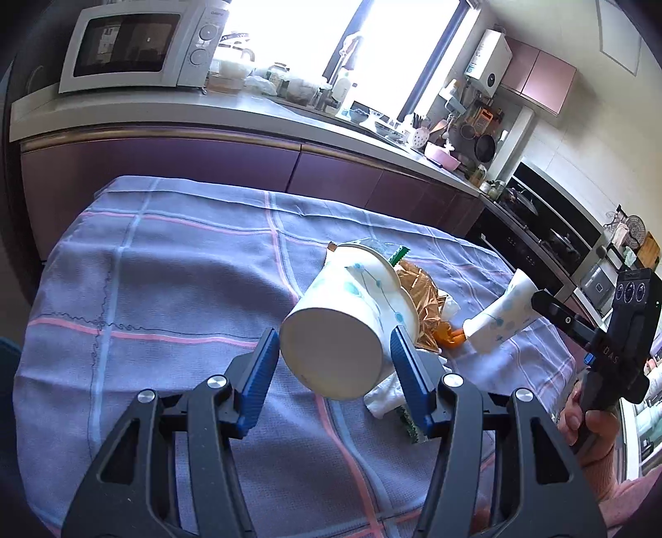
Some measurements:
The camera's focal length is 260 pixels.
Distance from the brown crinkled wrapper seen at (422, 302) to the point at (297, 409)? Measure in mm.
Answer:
164 millimeters
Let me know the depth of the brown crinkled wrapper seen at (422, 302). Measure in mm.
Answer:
252 millimeters
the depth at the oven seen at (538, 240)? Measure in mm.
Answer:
1253 millimeters
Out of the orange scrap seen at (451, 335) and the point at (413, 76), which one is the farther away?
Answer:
the point at (413, 76)
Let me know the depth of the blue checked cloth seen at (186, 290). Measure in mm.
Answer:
182 millimeters
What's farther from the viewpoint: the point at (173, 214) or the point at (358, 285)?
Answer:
the point at (173, 214)
